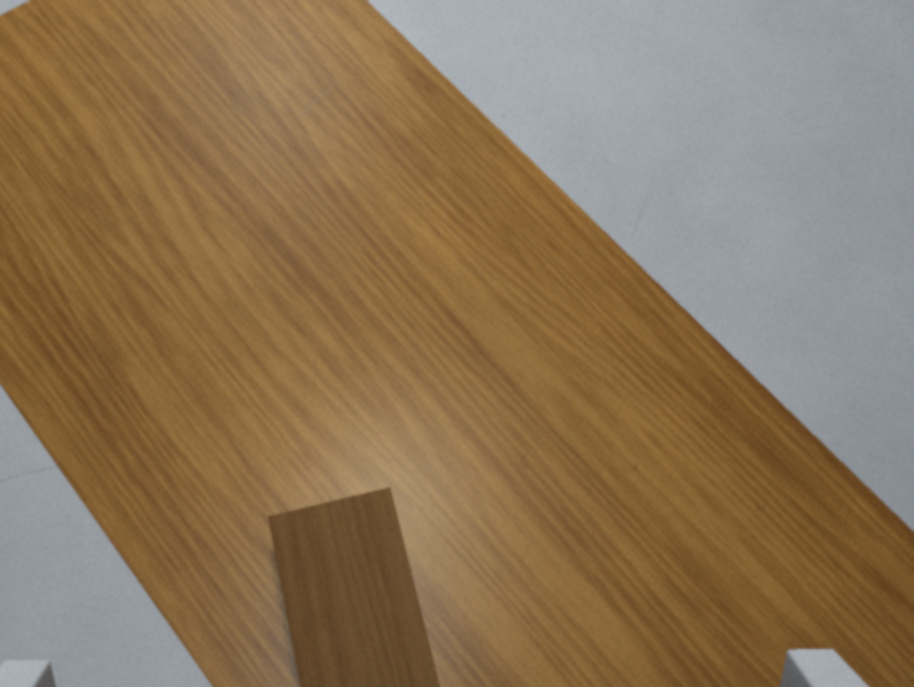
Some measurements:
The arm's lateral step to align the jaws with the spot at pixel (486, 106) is 3 cm right.
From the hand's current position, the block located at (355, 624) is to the left.
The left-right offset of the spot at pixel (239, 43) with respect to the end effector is 7 cm left.
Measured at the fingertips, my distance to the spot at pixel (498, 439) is 16 cm.
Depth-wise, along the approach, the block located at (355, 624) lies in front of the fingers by 9 cm.
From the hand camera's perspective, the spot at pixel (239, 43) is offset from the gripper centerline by 11 cm up.
